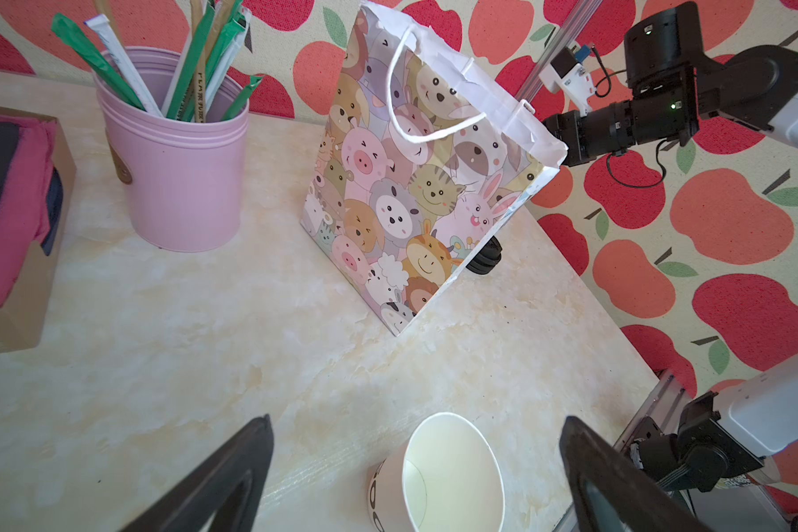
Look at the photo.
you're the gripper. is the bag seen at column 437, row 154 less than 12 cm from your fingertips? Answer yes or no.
No.

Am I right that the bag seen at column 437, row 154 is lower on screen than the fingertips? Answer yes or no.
No.

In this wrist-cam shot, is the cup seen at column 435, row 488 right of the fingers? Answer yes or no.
Yes.

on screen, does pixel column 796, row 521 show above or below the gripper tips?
In the 2D image, pixel column 796, row 521 is below the gripper tips.

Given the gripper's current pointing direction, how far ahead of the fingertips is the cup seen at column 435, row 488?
Depth-wise, along the approach, the cup seen at column 435, row 488 lies in front of the fingers by 11.8 cm.

